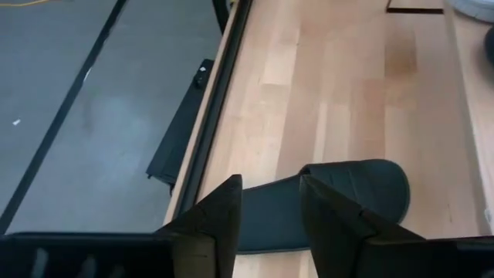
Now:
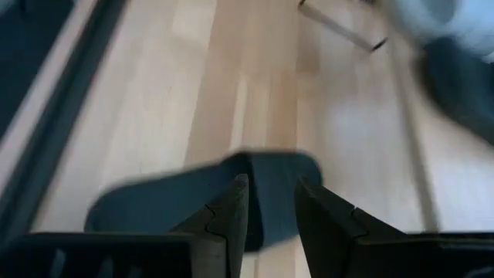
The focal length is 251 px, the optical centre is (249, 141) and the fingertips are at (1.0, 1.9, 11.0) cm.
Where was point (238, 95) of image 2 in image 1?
[319, 118]
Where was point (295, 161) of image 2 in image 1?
[364, 167]
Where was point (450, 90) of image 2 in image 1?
out of view
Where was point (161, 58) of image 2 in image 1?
[256, 105]
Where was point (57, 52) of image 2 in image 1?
[198, 118]
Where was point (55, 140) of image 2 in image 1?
[197, 172]
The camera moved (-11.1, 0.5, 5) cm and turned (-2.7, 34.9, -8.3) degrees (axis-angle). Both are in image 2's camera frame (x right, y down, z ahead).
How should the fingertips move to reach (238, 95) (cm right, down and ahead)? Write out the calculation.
In image 1: (319, 118)
Lens distortion: small
Without the rotation = (319, 118) rotated by (2.7, -34.9, 8.3) degrees = (165, 104)
Parallax in x = 165 - 238 = -73 px
Pixels from centre = 165 - 249 = -84 px
Depth = (focal length * move right - pixels from centre * move ahead) / parallax = (251 * (-11.1) - (-84) * 5) / (-73) = (-2786.1 - (-420)) / (-73) = -2366.1 / (-73) = 32.4 cm
Right of the camera = (x - centre x) * depth / focal length = (238 - 249) * 32.4 / 251 = -1.4 cm
Down from the camera = (y - centre y) * depth / focal length = (95 - 141) * 32.4 / 251 = -5.9 cm
From the fingertips = (right, down, depth) - fingertips = (-1.4, -5.9, 32.4) - (1.0, 1.9, 11.0) = (-2.4, -7.8, 21.4) cm
Between the fingers? no
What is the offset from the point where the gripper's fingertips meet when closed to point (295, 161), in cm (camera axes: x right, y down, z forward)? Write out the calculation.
In image 1: (364, 167)
Lens distortion: small
Without the rotation = (364, 167) rotated by (2.7, -34.9, 8.3) degrees = (200, 158)
Parallax in x = 200 - 295 = -95 px
Pixels from centre = 200 - 249 = -49 px
Depth = (focal length * move right - pixels from centre * move ahead) / parallax = (251 * (-11.1) - (-49) * 5) / (-95) = (-2786.1 - (-245)) / (-95) = -2541.1 / (-95) = 26.7 cm
Right of the camera = (x - centre x) * depth / focal length = (295 - 249) * 26.7 / 251 = 4.9 cm
Down from the camera = (y - centre y) * depth / focal length = (161 - 141) * 26.7 / 251 = 2.1 cm
From the fingertips = (right, down, depth) - fingertips = (4.9, 2.1, 26.7) - (1.0, 1.9, 11.0) = (3.9, 0.2, 15.7) cm
Between the fingers? no
